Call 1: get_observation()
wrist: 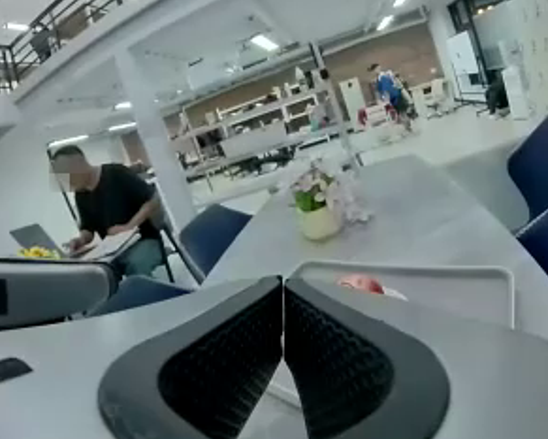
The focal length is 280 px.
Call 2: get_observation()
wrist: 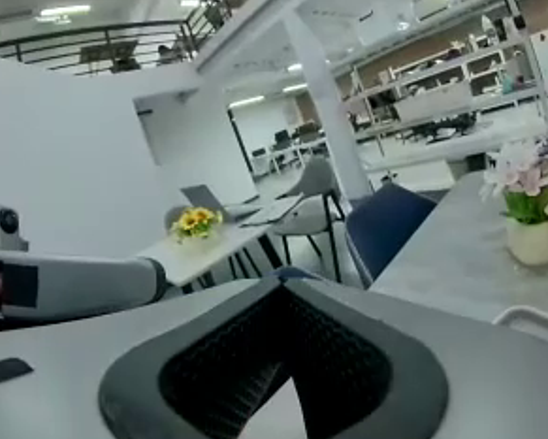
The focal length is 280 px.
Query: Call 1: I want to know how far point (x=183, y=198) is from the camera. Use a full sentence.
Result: The range from the camera to point (x=183, y=198) is 10.5 feet.
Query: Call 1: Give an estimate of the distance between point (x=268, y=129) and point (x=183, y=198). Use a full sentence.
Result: From point (x=268, y=129) to point (x=183, y=198) it is 4.1 feet.
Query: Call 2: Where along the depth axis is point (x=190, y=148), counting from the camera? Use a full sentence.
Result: The camera sees point (x=190, y=148) at a depth of 18.2 feet.
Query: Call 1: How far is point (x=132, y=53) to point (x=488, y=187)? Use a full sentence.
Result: A string stretched from point (x=132, y=53) to point (x=488, y=187) would measure 13.3 feet.
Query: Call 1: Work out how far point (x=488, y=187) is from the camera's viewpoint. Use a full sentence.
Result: The distance between the lens and point (x=488, y=187) is 7.5 feet.
